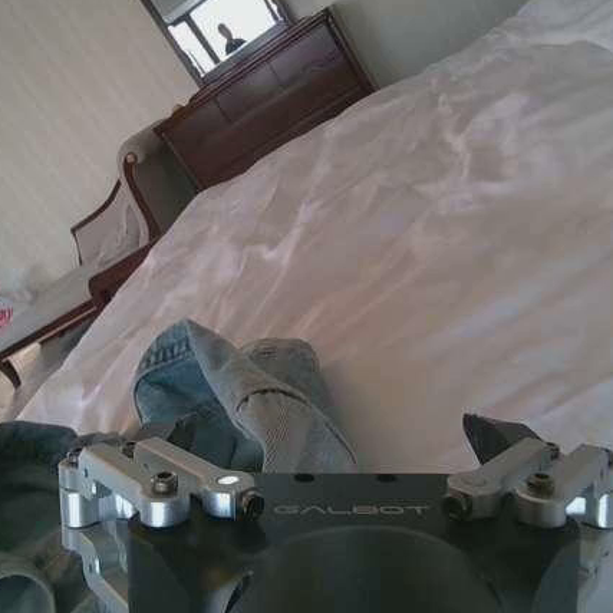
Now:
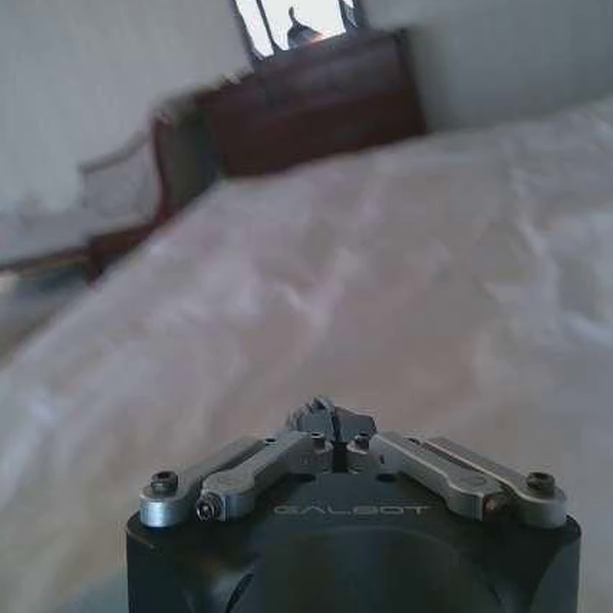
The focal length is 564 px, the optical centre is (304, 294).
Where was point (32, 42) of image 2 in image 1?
out of view
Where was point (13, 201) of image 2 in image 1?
[18, 279]
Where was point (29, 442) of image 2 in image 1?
[75, 428]
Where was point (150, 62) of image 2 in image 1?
[106, 112]
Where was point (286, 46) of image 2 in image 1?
[226, 58]
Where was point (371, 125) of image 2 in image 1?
[324, 108]
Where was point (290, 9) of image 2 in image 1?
[220, 26]
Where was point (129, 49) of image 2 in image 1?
[84, 105]
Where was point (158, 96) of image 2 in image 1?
[123, 142]
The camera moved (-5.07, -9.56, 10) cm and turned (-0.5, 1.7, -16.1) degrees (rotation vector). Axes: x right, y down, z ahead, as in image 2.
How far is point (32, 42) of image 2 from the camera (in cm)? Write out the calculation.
Match in image 1: out of view, so can't triangulate
Depth ≈ 358.7 cm
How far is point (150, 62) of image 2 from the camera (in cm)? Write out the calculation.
Match in image 1: (106, 112)
Lens distortion: small
Without the rotation = (106, 112) rotated by (0.5, -1.7, 16.1) degrees = (147, 54)
Parallax in y = 54 - 62 = -8 px, too small to triangulate
Depth ≈ 349.9 cm
